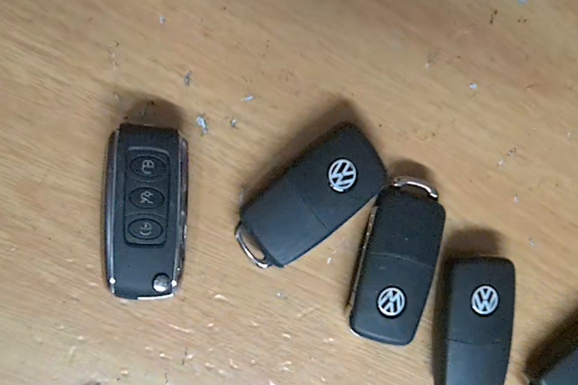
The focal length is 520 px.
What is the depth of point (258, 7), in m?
0.225
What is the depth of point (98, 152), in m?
0.225
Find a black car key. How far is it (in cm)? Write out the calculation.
Position in the image: (332, 179)
Edges: (284, 170), (335, 230)
Size in pixels = sqrt((335 - 284)^2 + (230 - 170)^2) = 79 px
Real size: about 3.2 cm
Distance = focal length * real size / size in pixels = 520 * 3.2 / 79 = 21.1 cm
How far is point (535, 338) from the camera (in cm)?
25.9
